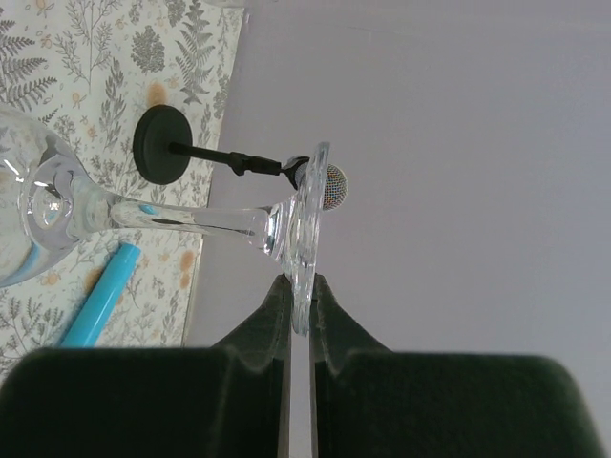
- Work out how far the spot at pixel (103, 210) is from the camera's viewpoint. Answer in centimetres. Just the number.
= 13.5
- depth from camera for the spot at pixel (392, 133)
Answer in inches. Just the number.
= 24.9
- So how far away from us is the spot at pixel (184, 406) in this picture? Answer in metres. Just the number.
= 0.030
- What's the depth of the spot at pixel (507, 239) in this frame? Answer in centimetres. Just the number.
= 58.3
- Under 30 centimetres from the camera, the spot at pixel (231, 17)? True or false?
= false
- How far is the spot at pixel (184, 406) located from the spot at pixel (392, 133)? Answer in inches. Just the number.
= 25.6
